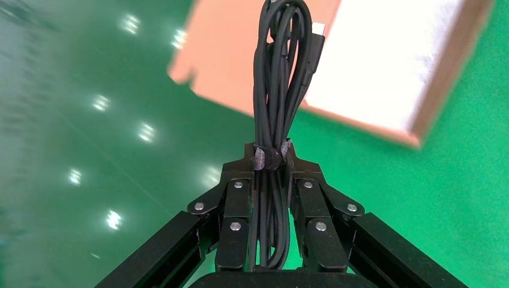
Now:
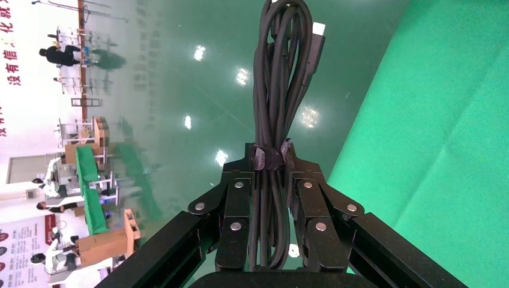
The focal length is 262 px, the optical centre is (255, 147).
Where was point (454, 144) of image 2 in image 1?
hidden
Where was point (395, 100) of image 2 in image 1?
hidden
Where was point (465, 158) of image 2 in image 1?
hidden
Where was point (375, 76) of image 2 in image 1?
hidden
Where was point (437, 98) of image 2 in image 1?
hidden
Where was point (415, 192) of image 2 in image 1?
hidden
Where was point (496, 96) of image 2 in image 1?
hidden
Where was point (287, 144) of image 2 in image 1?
on the gripper
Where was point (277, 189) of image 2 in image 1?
moved
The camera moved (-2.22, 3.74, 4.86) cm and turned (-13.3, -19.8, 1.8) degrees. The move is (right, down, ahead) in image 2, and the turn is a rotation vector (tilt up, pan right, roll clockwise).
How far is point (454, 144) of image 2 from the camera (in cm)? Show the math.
Match in image 1: hidden, so can't triangulate
Depth ≈ 29.4 cm
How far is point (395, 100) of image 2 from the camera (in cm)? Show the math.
Match in image 1: hidden, so can't triangulate
Depth ≈ 33.7 cm
